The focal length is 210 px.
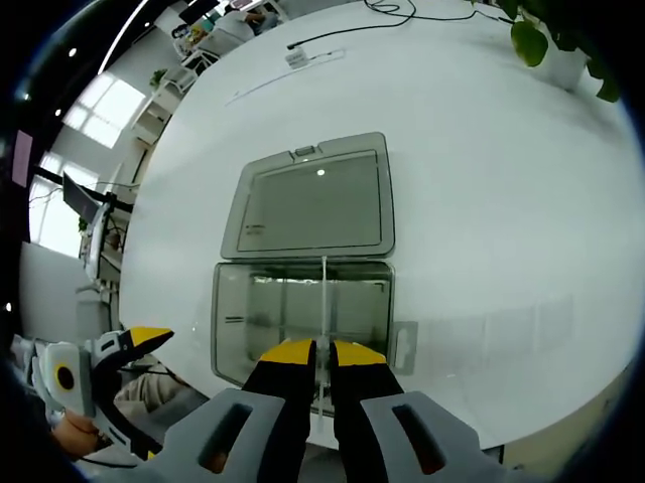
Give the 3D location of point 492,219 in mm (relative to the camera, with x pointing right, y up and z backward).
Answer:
(151, 23, -145)

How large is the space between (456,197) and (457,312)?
0.332 ft

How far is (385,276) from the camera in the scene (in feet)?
0.57

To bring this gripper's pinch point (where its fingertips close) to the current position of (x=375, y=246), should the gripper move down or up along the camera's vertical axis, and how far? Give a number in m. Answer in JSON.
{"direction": "up", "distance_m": 0.062}

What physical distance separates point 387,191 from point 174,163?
1.741 feet

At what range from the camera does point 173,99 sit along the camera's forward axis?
85.78 inches

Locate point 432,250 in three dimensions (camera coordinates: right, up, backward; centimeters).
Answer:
(9.3, -0.4, -16.4)

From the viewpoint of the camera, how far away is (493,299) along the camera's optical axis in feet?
0.43

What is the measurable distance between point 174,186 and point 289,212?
36.4 cm

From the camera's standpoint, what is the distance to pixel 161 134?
118.81 inches

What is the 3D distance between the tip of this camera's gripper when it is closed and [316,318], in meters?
0.06

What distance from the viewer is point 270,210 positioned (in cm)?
20.6

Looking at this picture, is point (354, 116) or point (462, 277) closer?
point (462, 277)

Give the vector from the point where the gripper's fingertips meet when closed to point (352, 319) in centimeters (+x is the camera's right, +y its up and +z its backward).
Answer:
(2.1, -0.2, -4.9)

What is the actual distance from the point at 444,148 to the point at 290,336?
245 mm

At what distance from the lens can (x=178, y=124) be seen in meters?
0.52

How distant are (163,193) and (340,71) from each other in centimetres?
46.5

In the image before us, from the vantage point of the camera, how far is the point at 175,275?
29.8 centimetres

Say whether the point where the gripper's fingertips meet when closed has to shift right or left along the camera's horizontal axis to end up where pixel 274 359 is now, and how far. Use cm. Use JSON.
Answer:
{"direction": "left", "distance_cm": 2.5}

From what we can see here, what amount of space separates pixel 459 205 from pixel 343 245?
0.11 m

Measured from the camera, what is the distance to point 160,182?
1.420ft

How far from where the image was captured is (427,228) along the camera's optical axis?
0.17 meters

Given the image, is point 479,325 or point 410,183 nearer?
point 479,325

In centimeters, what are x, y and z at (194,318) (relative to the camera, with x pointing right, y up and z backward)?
(-18.9, -10.7, -25.7)

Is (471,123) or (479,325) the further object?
(471,123)

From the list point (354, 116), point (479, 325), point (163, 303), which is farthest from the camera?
point (163, 303)

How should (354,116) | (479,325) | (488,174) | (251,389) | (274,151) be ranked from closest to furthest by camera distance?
(251,389)
(479,325)
(488,174)
(354,116)
(274,151)
